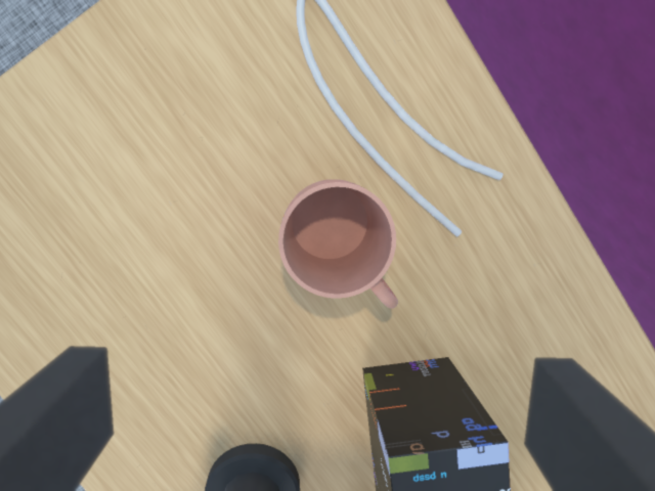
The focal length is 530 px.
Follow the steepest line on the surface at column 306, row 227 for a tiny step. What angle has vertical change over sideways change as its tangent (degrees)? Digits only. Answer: 0
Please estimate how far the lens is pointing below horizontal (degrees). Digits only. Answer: 79
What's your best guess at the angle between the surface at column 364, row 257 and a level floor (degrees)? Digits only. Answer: 86
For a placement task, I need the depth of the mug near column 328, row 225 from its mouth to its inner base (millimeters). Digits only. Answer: 92
